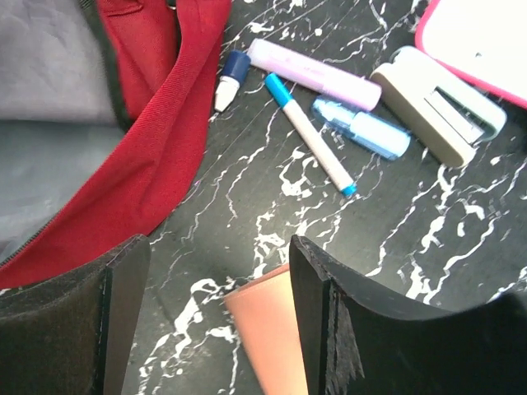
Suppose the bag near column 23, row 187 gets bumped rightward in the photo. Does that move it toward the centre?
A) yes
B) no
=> A) yes
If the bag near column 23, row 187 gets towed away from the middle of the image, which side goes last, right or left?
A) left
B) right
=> B) right
